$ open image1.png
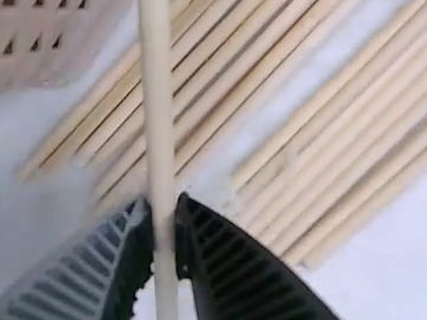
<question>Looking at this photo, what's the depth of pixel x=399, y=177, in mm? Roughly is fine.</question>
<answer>around 199 millimeters</answer>
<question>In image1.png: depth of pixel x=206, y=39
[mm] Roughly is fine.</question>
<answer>around 195 millimeters</answer>
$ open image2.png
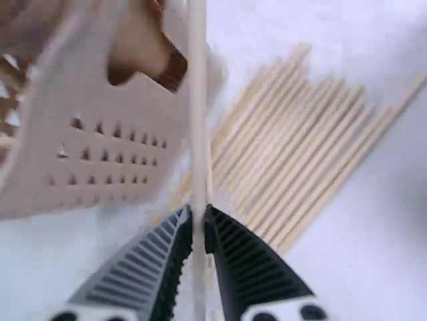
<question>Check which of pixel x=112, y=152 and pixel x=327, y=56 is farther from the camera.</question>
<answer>pixel x=327, y=56</answer>
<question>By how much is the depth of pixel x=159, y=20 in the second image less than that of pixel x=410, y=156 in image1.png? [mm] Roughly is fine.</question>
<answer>39 millimeters</answer>
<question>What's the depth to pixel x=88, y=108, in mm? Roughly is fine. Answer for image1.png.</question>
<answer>around 207 millimeters</answer>
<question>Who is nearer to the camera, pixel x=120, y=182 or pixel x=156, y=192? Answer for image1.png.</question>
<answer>pixel x=156, y=192</answer>
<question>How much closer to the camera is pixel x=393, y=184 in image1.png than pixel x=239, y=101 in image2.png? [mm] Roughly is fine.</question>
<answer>46 millimeters</answer>
